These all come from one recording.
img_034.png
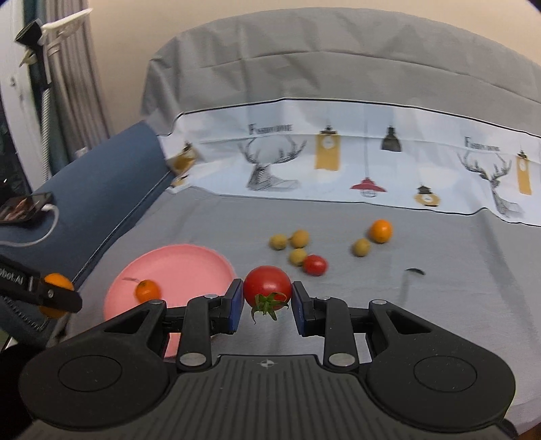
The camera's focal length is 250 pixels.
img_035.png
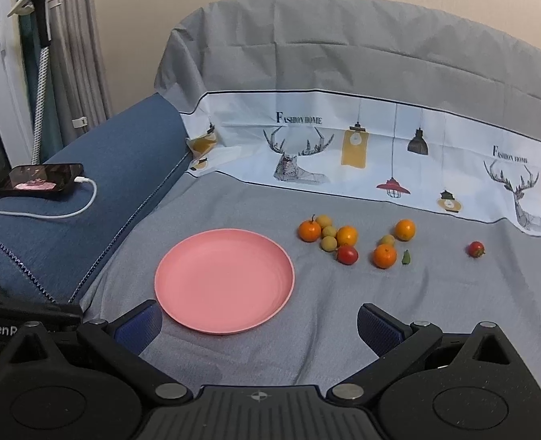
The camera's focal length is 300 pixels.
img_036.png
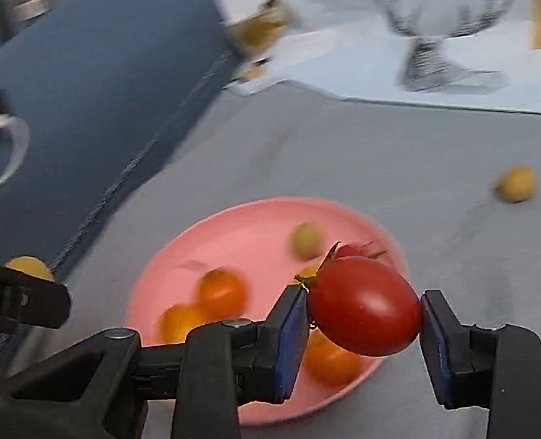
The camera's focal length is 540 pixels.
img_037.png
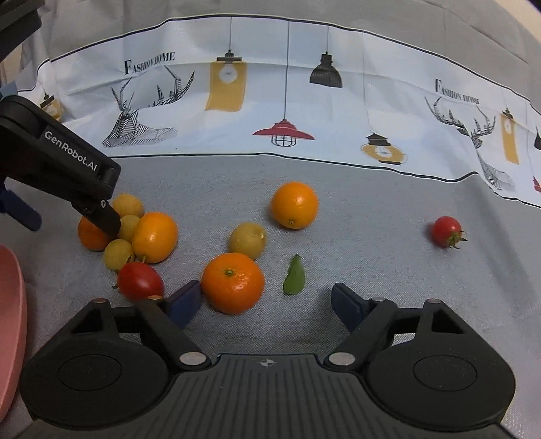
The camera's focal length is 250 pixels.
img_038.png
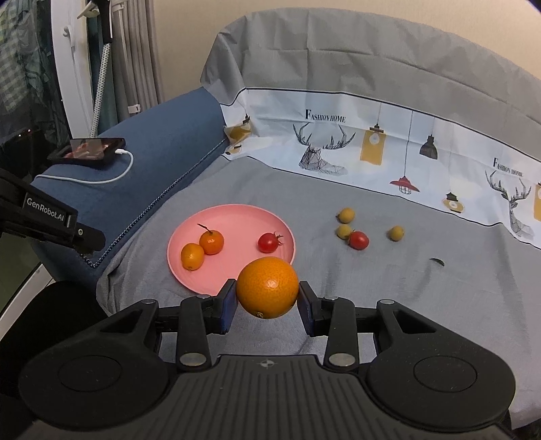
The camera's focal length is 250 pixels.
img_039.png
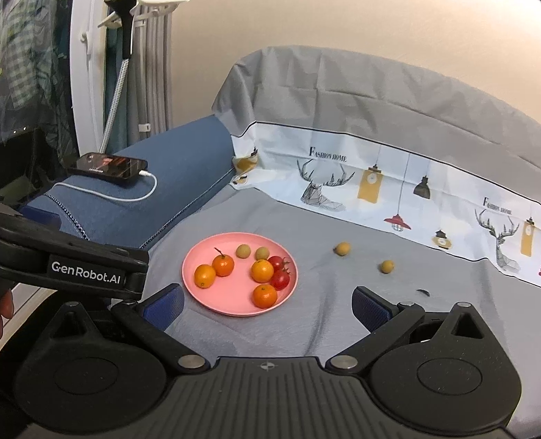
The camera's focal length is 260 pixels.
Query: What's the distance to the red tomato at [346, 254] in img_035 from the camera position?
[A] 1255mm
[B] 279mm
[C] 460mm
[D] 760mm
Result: [C]
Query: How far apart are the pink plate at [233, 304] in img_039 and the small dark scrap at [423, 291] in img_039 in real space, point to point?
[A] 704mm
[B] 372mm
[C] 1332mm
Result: [B]
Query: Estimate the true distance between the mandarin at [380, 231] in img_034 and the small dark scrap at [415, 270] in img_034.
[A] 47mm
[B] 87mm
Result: [B]
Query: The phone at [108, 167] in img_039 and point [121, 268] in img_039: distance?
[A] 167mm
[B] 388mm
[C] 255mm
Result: [B]
